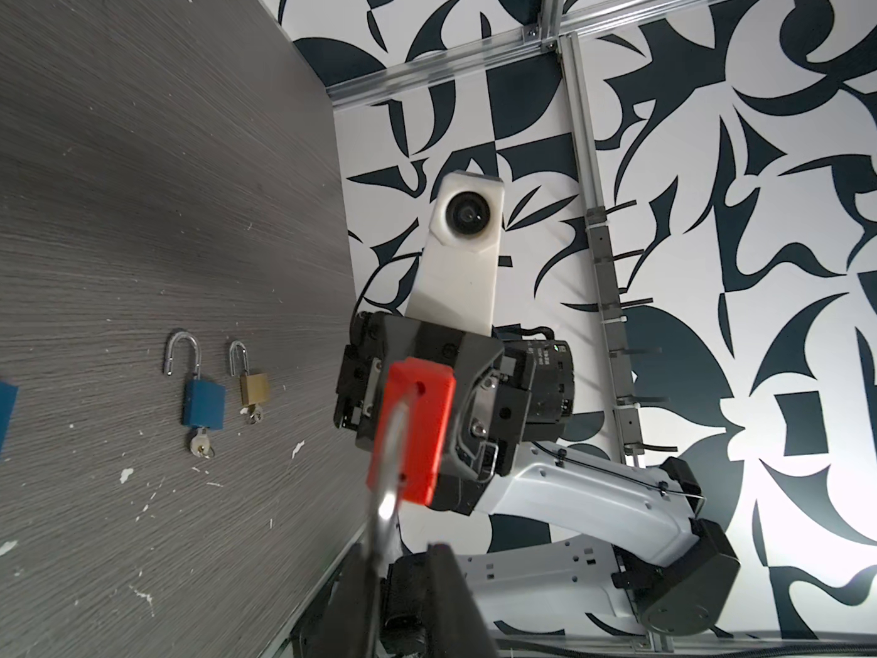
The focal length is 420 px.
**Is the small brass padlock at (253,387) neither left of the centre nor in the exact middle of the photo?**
no

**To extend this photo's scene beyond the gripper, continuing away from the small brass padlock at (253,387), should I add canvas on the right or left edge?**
right

